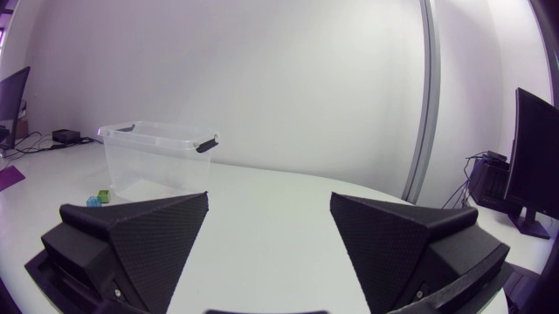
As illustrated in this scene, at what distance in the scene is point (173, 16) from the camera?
672mm

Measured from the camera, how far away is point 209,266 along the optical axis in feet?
0.87

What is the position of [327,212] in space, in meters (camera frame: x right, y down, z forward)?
(0.149, 0.176, 0.499)

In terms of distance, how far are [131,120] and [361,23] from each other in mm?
1149

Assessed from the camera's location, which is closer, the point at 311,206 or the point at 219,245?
the point at 219,245

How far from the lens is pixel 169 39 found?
0.70 metres

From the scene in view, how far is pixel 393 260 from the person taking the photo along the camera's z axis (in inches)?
1.92

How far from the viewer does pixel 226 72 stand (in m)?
0.74

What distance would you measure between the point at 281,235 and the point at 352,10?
0.90 meters

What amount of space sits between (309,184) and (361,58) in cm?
56.7

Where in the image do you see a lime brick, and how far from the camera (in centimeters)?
[103,196], 34.0 centimeters

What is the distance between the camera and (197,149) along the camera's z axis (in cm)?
36.2

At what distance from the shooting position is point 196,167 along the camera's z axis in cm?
41.2

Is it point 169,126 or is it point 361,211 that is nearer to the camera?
point 361,211

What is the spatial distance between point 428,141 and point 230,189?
687 millimetres

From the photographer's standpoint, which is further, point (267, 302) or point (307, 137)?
point (307, 137)

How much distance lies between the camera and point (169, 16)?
67.1 centimetres

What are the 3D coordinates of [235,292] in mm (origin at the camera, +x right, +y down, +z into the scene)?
(-51, 207, 224)
